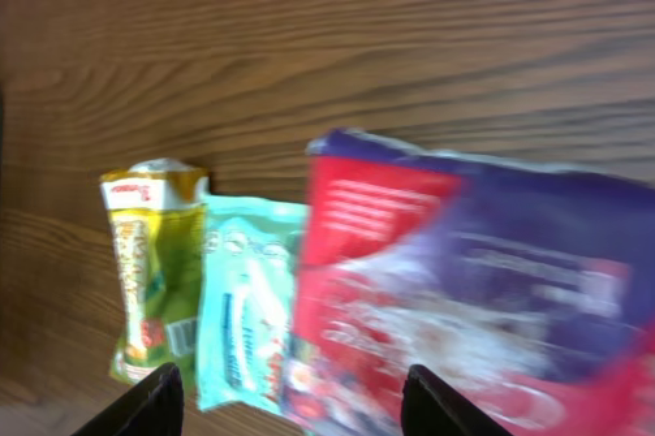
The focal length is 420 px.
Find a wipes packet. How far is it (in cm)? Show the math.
Position in the image: (251, 225)
Opposite edges: (245, 402), (256, 198)
Span in pixels = √((256 − 245)² + (402 − 198)²) = 204 px
Real span ≈ 11.0 cm
Distance from the camera = focal length × real span / span in pixels = 420 × 11.0 / 204 = 22.6 cm
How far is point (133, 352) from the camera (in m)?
0.231
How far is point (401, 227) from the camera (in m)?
0.149
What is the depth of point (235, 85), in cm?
25.5
